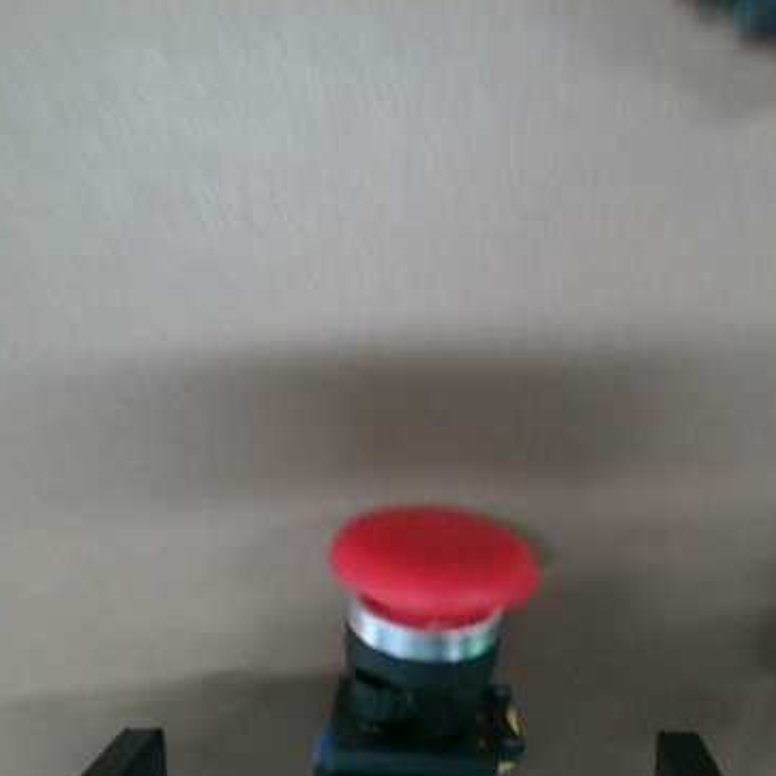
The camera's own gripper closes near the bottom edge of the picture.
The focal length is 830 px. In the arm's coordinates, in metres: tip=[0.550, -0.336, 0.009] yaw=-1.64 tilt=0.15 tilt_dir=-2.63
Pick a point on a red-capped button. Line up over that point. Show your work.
Red-capped button: at (425, 717)
Where the gripper would land: (413, 750)
Error right in the picture ~ 0.002 m
Error up in the picture ~ 0.014 m
Picture right, in the arm's axes = (cos(yaw), sin(yaw)) = (cos(-1.64), sin(-1.64)) = (-0.069, -0.998)
Picture up, in the arm's axes = (-sin(yaw), cos(yaw)) = (0.998, -0.069)
Move = error right * picture right + error up * picture up = 0.002 * (-0.069, -0.998) + 0.014 * (0.998, -0.069) = (0.014, -0.003) m
Target = tip + move = (0.550, -0.336) + (0.014, -0.003) = (0.564, -0.339) m
Length of the move = sqrt(0.014**2 + (-0.003)**2) = 0.014 m
Lined up already (within 0.02 m)? 0.014 < 0.02, so yes
